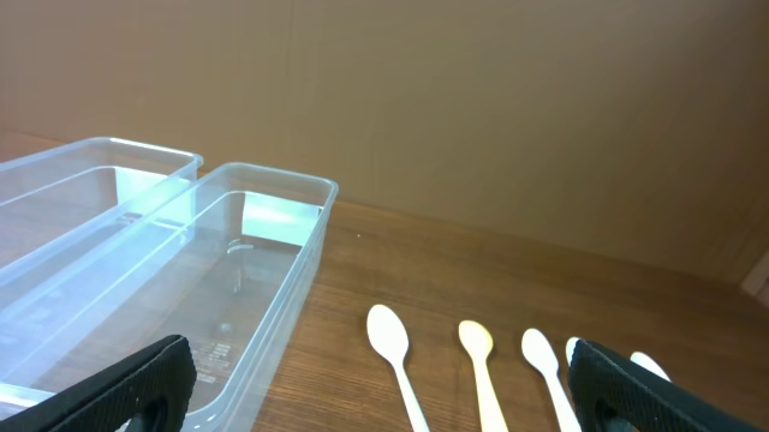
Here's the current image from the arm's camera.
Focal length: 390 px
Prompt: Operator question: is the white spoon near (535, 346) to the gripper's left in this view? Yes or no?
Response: no

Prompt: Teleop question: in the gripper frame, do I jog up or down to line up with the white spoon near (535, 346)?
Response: down

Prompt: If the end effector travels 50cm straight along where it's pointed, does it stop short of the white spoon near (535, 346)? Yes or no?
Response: no

